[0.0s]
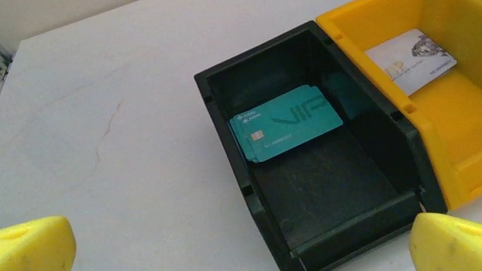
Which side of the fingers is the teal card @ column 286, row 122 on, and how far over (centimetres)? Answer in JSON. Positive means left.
{"left_cm": -4.5}
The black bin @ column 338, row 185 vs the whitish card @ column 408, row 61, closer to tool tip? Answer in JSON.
{"estimate": "black bin"}
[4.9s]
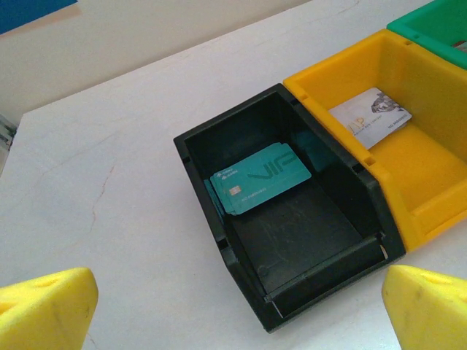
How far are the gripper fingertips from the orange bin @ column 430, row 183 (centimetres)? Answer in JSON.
{"estimate_cm": 24.7}
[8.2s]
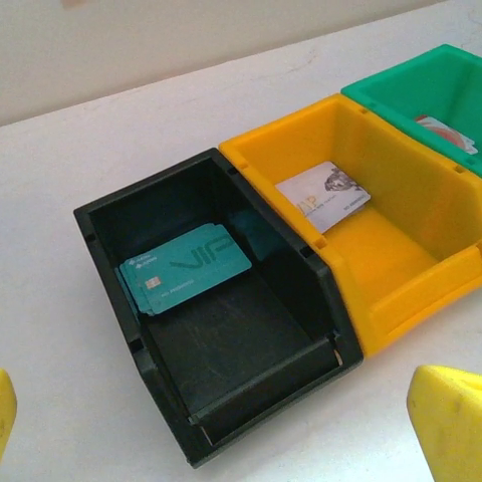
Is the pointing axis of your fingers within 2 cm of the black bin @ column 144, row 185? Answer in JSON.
{"estimate": false}
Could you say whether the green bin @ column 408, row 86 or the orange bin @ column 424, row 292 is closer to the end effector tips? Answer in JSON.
{"estimate": "orange bin"}
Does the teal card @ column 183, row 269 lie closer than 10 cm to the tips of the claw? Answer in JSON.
{"estimate": false}
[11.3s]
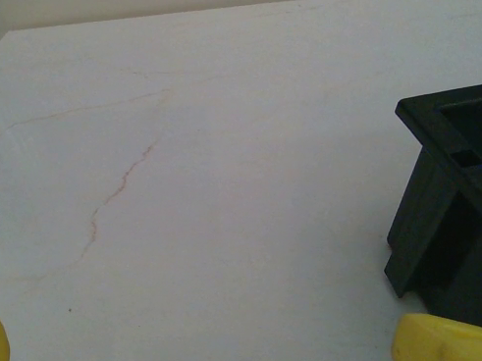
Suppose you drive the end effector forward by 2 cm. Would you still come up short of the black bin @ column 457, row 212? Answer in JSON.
{"estimate": true}
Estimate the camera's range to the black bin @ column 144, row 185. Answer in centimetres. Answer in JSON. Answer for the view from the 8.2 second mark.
{"estimate_cm": 29.4}
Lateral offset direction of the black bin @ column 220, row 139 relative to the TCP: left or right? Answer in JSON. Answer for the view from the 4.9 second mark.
{"estimate": "left"}
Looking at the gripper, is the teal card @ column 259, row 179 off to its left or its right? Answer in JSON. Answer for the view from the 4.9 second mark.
{"estimate": "right"}
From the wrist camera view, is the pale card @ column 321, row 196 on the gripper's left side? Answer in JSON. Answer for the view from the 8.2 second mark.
{"estimate": false}
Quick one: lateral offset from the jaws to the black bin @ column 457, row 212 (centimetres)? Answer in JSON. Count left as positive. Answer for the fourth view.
{"left_cm": -8.4}
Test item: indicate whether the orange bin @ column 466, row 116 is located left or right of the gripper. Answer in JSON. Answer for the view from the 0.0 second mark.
{"estimate": "right"}
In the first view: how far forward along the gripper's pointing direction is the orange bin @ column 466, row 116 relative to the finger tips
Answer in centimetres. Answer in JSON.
{"estimate_cm": 18.8}
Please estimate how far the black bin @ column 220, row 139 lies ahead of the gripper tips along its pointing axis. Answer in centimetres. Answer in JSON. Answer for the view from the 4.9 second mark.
{"estimate_cm": 20.8}
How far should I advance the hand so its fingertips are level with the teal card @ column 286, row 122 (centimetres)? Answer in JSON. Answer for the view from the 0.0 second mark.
{"estimate_cm": 21.4}
